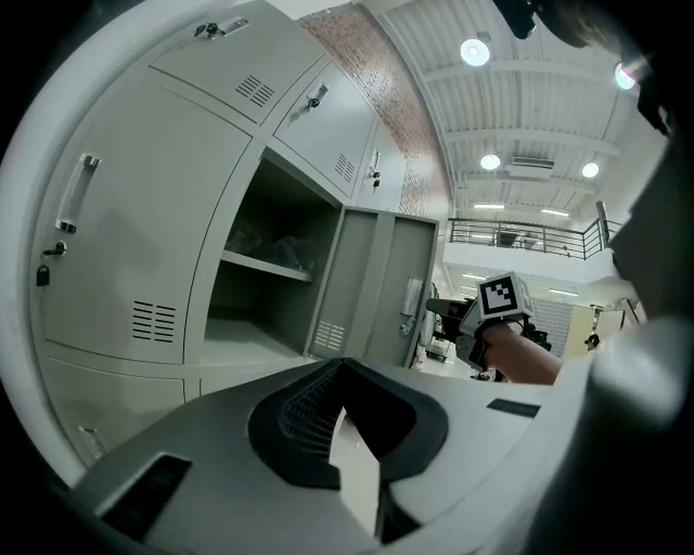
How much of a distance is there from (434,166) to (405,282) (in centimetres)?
400.4

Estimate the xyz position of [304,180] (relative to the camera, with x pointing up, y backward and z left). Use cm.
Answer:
(21.4, -33.9, 9.4)

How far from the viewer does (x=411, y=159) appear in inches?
73.87

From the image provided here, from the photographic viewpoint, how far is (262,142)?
237mm

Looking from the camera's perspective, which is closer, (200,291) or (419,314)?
(200,291)

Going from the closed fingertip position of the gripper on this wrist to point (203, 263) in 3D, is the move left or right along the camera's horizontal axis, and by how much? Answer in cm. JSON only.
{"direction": "left", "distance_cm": 22.7}

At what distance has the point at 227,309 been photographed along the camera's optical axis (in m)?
0.530

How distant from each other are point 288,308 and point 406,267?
1.157 ft

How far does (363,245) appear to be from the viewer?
1.327ft

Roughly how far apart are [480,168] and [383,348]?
7.651 m

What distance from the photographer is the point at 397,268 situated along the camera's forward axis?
14.93 inches

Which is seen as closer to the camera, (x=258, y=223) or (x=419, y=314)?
(x=419, y=314)

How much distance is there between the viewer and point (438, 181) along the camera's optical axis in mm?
3356

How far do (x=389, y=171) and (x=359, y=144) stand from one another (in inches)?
8.48

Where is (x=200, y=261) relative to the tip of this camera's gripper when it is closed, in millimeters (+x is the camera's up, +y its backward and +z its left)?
(72, -92, 230)

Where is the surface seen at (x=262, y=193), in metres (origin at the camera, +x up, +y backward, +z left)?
(0.248, -0.442, 0.252)

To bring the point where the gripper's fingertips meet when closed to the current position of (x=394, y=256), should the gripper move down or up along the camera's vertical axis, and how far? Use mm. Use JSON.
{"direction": "up", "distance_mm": 96}

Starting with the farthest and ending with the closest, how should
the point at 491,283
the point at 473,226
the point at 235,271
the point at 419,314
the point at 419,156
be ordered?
the point at 473,226
the point at 419,156
the point at 235,271
the point at 419,314
the point at 491,283

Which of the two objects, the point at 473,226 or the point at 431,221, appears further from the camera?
the point at 473,226

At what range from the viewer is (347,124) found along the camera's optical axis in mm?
385

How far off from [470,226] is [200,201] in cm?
683.2

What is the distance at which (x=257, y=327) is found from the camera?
0.474 meters

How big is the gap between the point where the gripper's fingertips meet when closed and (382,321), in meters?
0.281

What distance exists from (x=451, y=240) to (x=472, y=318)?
19.551 feet

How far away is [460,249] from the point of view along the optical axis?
4.626 meters

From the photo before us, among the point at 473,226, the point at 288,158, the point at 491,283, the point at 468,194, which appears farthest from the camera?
the point at 468,194

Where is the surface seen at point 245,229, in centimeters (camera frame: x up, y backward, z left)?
(16.7, -54.4, 37.1)
